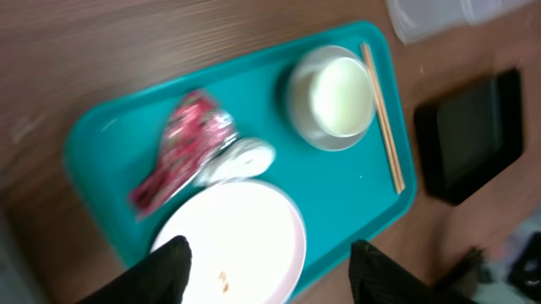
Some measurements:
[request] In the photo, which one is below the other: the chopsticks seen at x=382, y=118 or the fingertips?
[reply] The fingertips
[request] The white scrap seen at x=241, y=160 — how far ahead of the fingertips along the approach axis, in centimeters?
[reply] 18.0cm
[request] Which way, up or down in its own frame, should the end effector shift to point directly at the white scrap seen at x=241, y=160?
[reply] Down
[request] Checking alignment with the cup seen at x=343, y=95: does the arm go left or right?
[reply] Right
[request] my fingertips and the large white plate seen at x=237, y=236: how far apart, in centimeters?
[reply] 23.8cm
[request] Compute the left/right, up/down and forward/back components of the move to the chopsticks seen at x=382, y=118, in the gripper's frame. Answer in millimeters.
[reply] 169mm right; 65mm down; 328mm forward
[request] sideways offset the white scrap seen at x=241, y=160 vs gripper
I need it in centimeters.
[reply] 3.0cm left
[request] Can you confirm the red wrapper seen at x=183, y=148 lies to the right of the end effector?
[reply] Nope
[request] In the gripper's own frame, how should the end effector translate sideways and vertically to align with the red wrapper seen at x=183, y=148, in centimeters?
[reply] 8.7cm left; 4.3cm down
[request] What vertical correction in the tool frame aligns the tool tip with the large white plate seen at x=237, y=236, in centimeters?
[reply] 15.7cm down
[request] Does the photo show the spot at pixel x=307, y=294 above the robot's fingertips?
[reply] Nope
